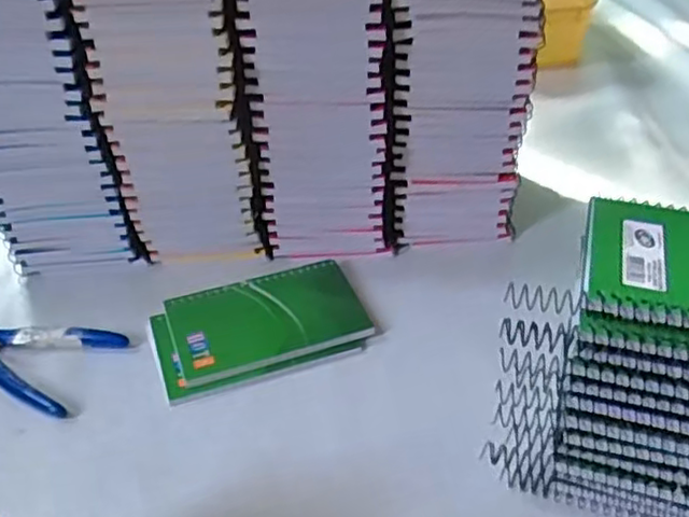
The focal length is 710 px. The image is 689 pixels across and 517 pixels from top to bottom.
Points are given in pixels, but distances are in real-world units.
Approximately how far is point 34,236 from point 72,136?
0.097 meters

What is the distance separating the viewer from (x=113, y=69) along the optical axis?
44.2cm

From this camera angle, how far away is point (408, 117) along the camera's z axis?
0.494 metres

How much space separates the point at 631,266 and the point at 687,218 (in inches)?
2.12

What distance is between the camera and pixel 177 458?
0.416 m

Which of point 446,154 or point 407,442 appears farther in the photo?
point 446,154

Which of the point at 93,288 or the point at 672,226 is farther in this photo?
the point at 93,288

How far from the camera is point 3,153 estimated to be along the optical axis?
48.0cm

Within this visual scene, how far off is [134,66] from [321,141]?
131mm

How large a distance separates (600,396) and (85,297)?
1.177 ft

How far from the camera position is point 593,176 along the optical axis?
2.110 feet

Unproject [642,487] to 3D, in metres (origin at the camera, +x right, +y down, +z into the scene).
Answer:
(0.150, 0.115, 0.357)

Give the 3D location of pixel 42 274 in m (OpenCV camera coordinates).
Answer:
(-0.232, 0.012, 0.541)

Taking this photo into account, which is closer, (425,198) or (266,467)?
(266,467)

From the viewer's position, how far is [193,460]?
41.7 cm

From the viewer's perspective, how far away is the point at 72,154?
48.1 centimetres

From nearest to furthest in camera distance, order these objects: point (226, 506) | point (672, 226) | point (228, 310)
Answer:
1. point (672, 226)
2. point (226, 506)
3. point (228, 310)

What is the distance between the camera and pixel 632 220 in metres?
0.354

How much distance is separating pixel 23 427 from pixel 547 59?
66.5 cm

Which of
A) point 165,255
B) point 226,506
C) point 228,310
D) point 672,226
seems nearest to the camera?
point 672,226

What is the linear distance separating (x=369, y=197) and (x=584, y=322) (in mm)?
231

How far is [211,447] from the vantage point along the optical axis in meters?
0.424

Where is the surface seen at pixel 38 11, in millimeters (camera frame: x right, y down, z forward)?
(-181, -146, 418)
